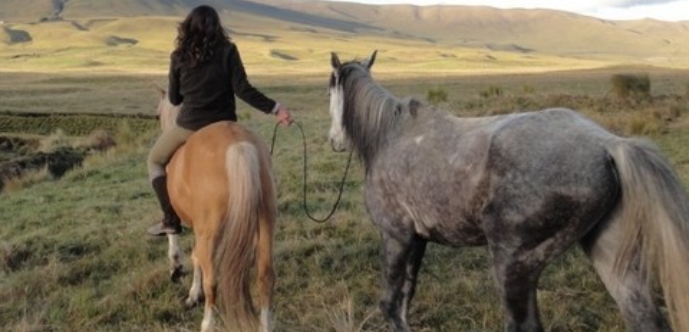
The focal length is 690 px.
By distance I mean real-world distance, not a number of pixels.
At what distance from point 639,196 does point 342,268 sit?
3621 millimetres

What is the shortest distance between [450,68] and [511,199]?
257ft

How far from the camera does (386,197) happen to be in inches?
187

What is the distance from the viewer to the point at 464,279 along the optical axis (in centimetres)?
625

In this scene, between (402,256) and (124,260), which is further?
(124,260)

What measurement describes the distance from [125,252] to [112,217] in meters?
2.45

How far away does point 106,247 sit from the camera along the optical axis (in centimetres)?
795

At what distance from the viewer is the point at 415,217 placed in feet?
15.0

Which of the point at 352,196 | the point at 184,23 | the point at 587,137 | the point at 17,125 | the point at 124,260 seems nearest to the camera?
the point at 587,137

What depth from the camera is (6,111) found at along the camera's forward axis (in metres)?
30.6

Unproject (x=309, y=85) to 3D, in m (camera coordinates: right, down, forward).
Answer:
(-2.52, -5.72, 49.28)

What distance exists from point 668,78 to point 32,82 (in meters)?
45.8

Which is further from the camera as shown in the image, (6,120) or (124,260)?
(6,120)

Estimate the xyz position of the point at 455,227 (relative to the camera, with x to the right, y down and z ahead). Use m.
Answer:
(0.68, 0.38, 4.32)

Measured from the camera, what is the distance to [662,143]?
14.2 m

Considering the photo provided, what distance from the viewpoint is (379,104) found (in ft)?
16.7

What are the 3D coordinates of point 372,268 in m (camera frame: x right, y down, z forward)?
(0.27, 0.99, 6.83)

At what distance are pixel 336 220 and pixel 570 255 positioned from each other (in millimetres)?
2761

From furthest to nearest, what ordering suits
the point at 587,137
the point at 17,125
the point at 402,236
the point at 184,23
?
1. the point at 17,125
2. the point at 184,23
3. the point at 402,236
4. the point at 587,137

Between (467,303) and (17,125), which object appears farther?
(17,125)

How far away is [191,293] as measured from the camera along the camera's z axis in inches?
239

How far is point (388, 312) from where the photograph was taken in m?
4.80

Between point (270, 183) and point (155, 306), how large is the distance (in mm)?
1676
